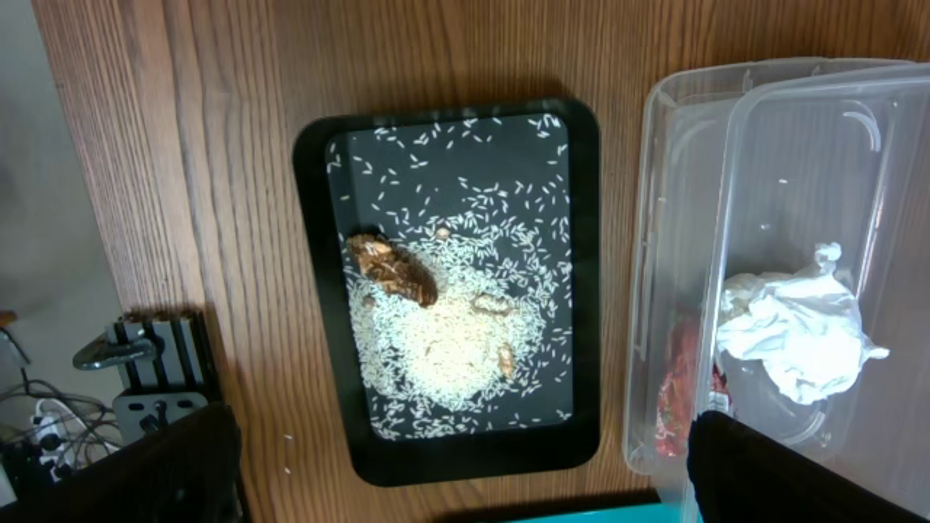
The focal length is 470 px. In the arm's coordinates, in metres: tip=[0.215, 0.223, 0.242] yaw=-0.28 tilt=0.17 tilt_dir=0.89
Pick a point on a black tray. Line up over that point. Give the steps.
Black tray: at (557, 443)
Spot straight below the gripper: (443, 207)
Error right in the image ~ 0.094 m
Error up in the image ~ -0.200 m
Image right, in the arm's axes = (cos(yaw), sin(yaw)) = (cos(-0.28), sin(-0.28)) = (0.961, -0.276)
Image up, in the arm's axes = (-sin(yaw), cos(yaw)) = (0.276, 0.961)
Move = error right * image right + error up * image up = 0.094 * (0.961, -0.276) + (-0.200) * (0.276, 0.961) = (0.035, -0.218) m
New position = tip + move = (0.215, 0.223) + (0.035, -0.218) = (0.250, 0.005) m
Length of the move = sqrt(0.035**2 + (-0.218)**2) = 0.221 m
Lined up before moving (within 0.02 m)? 0.221 >= 0.02, so no
